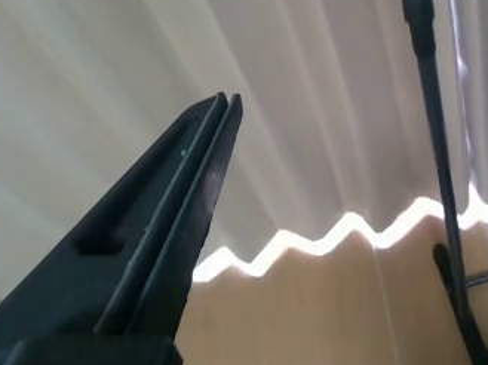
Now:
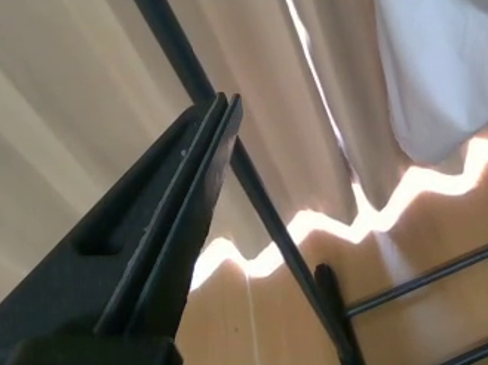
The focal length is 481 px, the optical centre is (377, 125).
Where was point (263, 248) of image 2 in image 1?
[389, 224]
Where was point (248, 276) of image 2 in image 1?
[375, 247]
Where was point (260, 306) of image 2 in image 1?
[386, 272]
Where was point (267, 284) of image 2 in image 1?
[392, 254]
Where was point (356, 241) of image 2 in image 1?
[465, 227]
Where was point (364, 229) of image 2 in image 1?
[473, 218]
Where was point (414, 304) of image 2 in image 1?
out of view
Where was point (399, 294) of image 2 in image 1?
out of view
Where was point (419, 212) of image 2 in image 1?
out of view
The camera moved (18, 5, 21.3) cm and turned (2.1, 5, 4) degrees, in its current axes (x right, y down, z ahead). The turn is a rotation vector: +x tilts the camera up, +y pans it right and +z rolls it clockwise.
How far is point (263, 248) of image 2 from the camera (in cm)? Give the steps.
In image 1: (389, 224)
Lens distortion: small
With the camera's turn undone = (389, 224) rotated by (-2.1, -5, -4) degrees = (355, 243)
Parallax in x = 355 − 263 = 92 px
Pixels from centre = 355 − 377 = -22 px
Depth = (focal length × move right − pixels from centre × move ahead) / parallax = (481 × 18 − (-22) × 21.3) / 92 = (8658 − (-468.6)) / 92 = 9126.6 / 92 = 99.2 cm
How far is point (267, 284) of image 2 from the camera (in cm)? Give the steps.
In image 1: (392, 254)
Lens distortion: small
With the camera's turn undone = (392, 254) rotated by (-2.1, -5, -4) degrees = (360, 273)
Parallax in x = 360 − 267 = 93 px
Pixels from centre = 360 − 377 = -17 px
Depth = (focal length × move right − pixels from centre × move ahead) / parallax = (481 × 18 − (-17) × 21.3) / 93 = (8658 − (-362.1)) / 93 = 9020.1 / 93 = 97.0 cm
